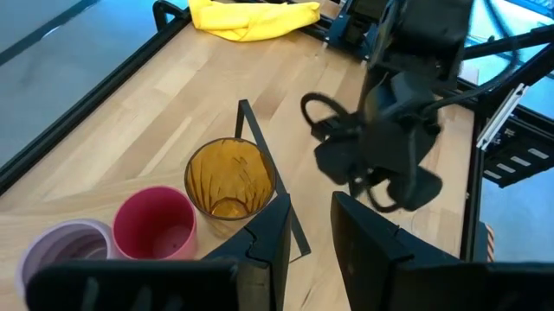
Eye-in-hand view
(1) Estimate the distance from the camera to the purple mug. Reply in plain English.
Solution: The estimated depth of the purple mug from the camera is 303 mm.
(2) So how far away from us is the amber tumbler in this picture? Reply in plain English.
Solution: The camera is separated from the amber tumbler by 363 mm.
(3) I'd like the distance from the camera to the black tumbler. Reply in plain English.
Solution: There isn't a black tumbler in this view.
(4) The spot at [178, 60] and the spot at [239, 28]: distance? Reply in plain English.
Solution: The estimated distance from the spot at [239, 28] to the spot at [178, 60] is 164 mm.
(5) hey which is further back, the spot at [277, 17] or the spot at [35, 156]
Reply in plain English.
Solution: Of the spot at [277, 17] and the spot at [35, 156], the one farther from the camera is the spot at [277, 17].
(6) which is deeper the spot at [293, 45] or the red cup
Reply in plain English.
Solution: Between the spot at [293, 45] and the red cup, the greater distance from the camera belongs to the spot at [293, 45].
